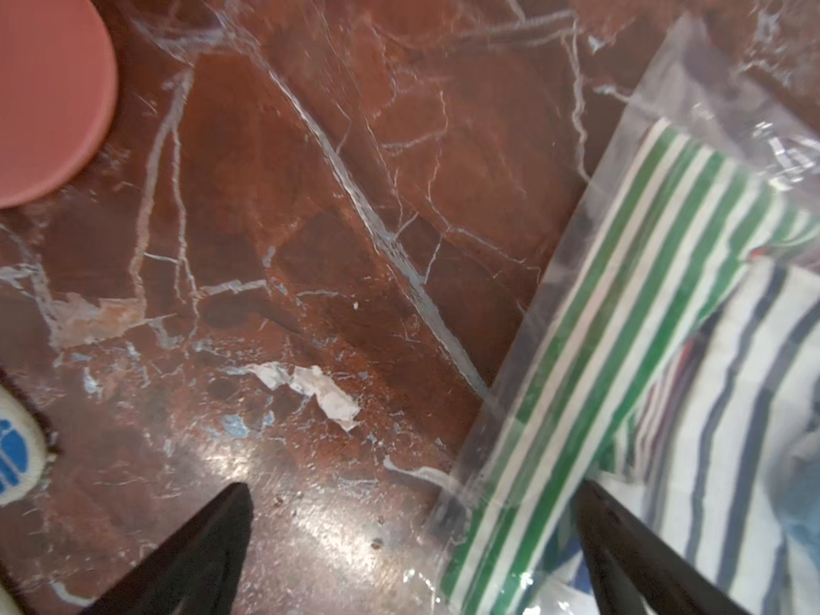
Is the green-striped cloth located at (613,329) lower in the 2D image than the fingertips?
no
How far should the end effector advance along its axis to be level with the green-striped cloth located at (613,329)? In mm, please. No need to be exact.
63
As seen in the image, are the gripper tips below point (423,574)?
no
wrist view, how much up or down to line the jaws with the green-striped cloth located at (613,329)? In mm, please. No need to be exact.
up 14
